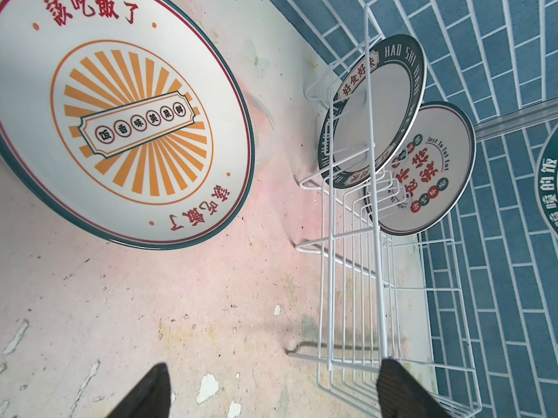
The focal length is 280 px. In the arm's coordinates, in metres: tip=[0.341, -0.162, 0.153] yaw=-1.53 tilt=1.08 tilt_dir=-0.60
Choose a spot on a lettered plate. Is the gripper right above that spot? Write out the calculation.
Lettered plate: at (432, 164)
Spot straight below the gripper: (103, 345)
Offset right in the image ≈ 0.376 m
Offset up in the image ≈ 0.215 m
Image right, in the arm's axes = (cos(yaw), sin(yaw)) = (cos(-1.53), sin(-1.53)) = (0.041, -0.999)
Image up, in the arm's axes = (-sin(yaw), cos(yaw)) = (0.999, 0.041)
Move = offset right × image right + offset up × image up = 0.376 × (0.041, -0.999) + 0.215 × (0.999, 0.041) = (0.230, -0.367) m
New position = tip + move = (0.341, -0.162) + (0.230, -0.367) = (0.571, -0.529) m
Length of the move = √(0.230² + (-0.367)²) = 0.433 m
Lined up (within 0.02 m)? 0.433 ≥ 0.02, so no
